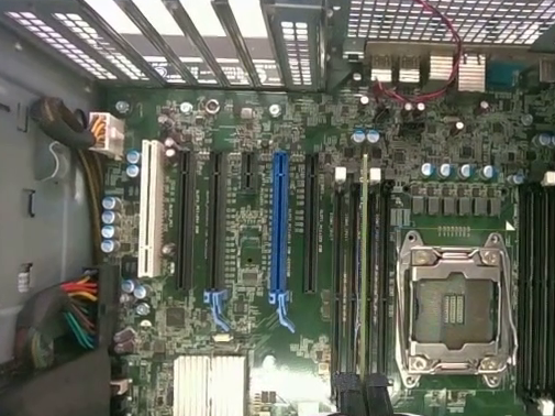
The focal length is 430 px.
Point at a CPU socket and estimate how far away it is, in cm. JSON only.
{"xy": [454, 289], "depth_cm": 28.8}
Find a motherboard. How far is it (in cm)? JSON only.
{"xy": [300, 238], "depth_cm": 28.7}
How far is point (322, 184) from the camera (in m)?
0.289
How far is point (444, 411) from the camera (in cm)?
28.9
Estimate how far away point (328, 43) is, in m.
0.236
